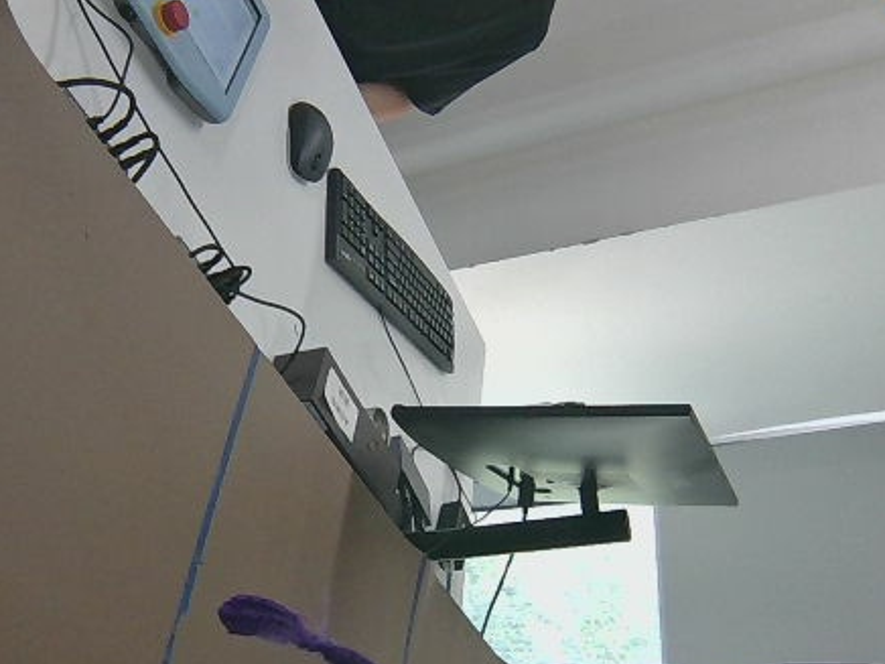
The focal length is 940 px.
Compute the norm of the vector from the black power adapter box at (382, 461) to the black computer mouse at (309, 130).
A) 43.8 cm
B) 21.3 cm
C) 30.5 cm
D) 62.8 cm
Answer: A
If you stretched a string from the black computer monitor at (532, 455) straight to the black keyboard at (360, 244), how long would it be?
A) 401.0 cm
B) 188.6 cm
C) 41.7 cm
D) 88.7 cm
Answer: C
